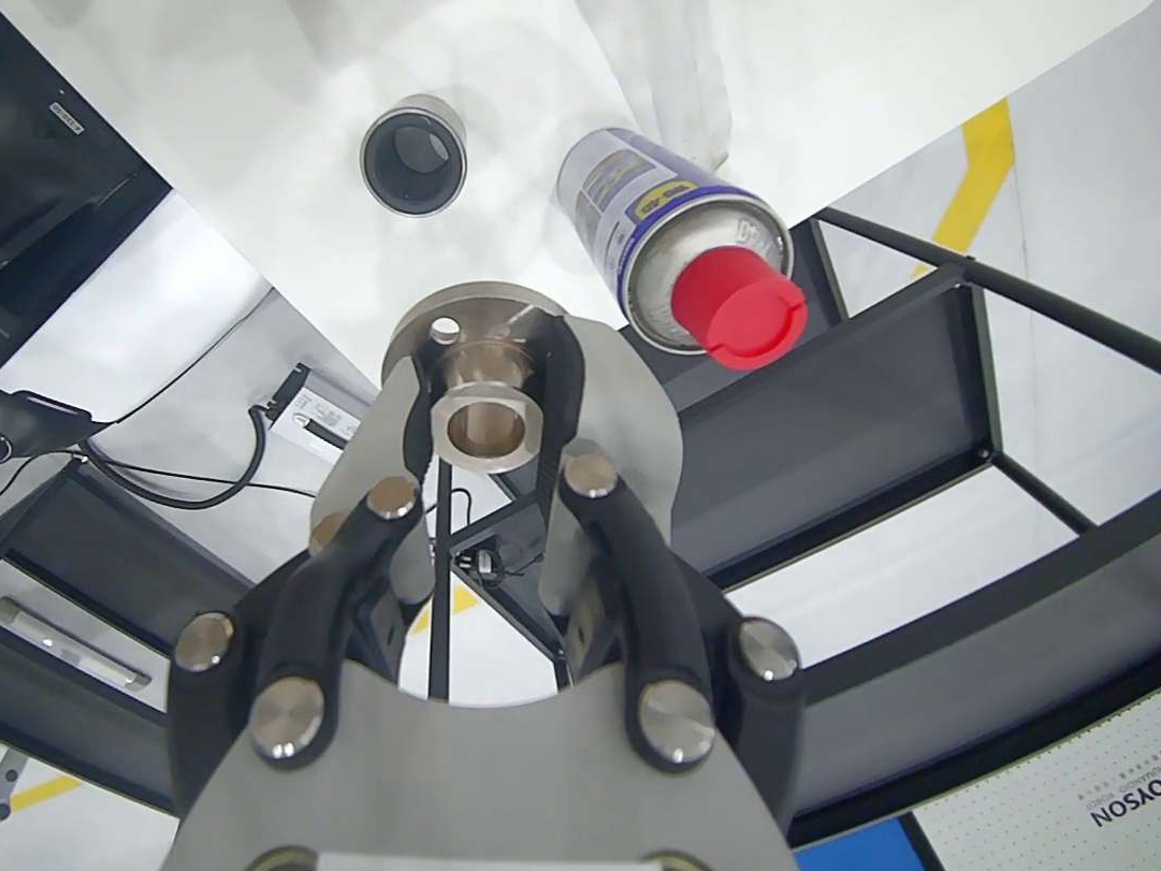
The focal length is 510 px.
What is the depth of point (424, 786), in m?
0.053
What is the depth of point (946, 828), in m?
1.571
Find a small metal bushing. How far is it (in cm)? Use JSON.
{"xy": [426, 155], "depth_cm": 31.0}
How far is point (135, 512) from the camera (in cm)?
114.2
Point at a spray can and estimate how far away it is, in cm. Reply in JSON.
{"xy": [694, 257], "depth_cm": 17.5}
